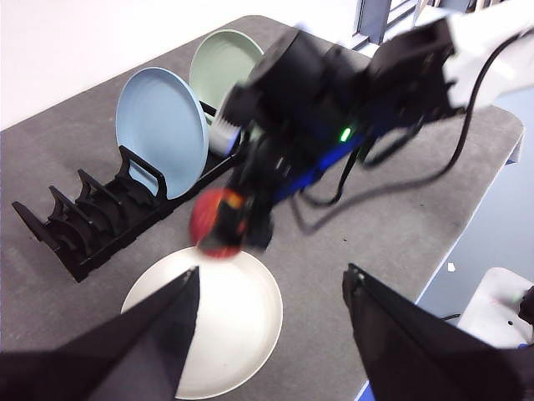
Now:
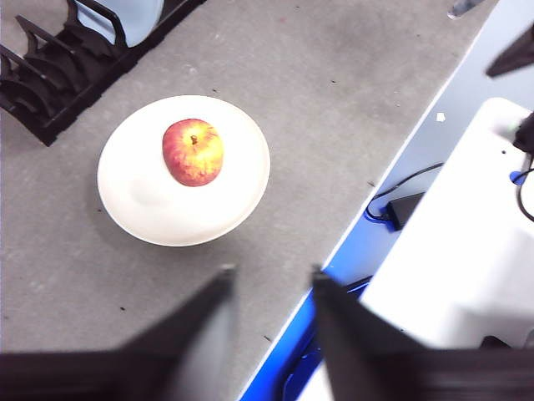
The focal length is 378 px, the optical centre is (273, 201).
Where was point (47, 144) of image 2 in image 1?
[78, 281]
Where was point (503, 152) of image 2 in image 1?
[510, 323]
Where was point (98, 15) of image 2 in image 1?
[146, 172]
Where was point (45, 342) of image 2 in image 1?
out of view
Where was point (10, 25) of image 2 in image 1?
[69, 171]
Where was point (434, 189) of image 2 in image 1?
hidden
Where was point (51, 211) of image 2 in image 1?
hidden
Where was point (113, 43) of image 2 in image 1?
[154, 194]
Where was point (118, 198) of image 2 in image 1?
hidden
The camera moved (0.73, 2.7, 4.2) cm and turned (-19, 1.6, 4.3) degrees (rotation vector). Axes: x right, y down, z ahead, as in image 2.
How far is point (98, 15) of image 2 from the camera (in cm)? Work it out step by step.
Match in image 1: (146, 172)
Lens distortion: small
Without the rotation = (146, 172) rotated by (19, -1.6, -4.3) degrees = (116, 48)
Disparity in y = 48 - 15 = 33 px
Pixels from centre = 48 - 201 = -153 px
Depth = (focal length * move down - pixels from centre * move ahead) / disparity = (378 * 2.7 - (-153) * 4.2) / 33 = (1020.6 - (-642.6)) / 33 = 1663.2 / 33 = 50.4 cm
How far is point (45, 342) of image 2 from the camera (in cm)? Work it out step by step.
Match in image 1: out of view, so can't triangulate
Depth: about 39.9 cm
